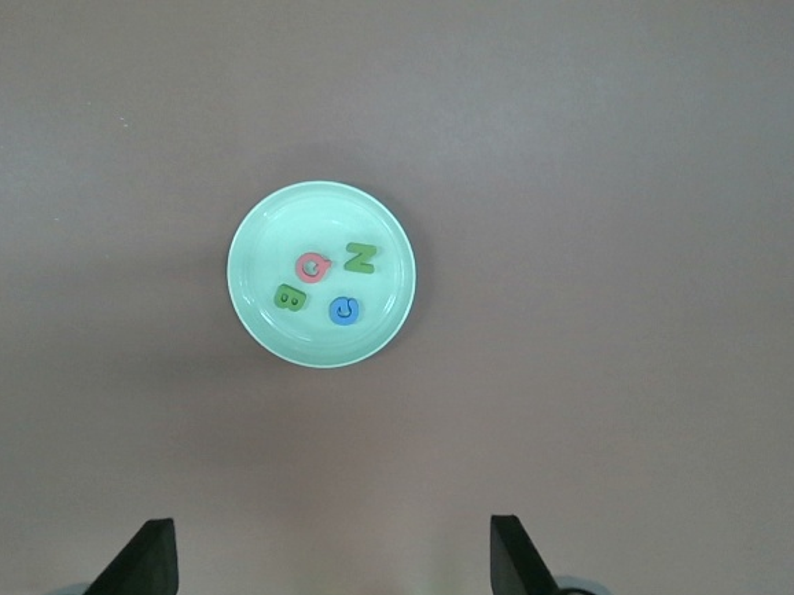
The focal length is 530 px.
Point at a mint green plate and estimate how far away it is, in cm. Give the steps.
Pixel: (320, 315)
Edge pixels: (255, 207), (388, 340)
Size in the image = sqrt((388 - 255)^2 + (340 - 207)^2) = 188 px
True size ≈ 19.7 cm
Depth = focal length * true size / size in the image = 530 * 19.7 / 188 = 55.5 cm
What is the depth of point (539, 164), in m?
0.543
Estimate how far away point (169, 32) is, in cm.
51.9
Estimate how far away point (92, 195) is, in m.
0.565
